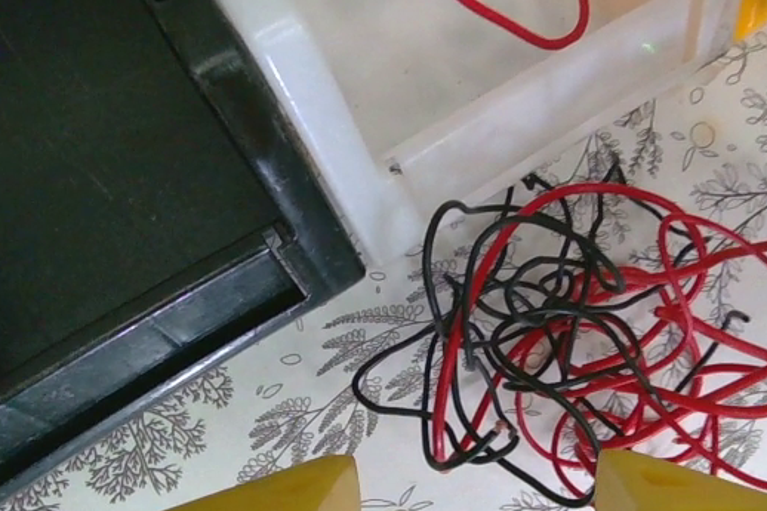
Compared with the jaws, the white tray at <550, 92> is off to the right.
The approach-axis offset between the TCP and the white tray at <550, 92> is 0.08 metres.
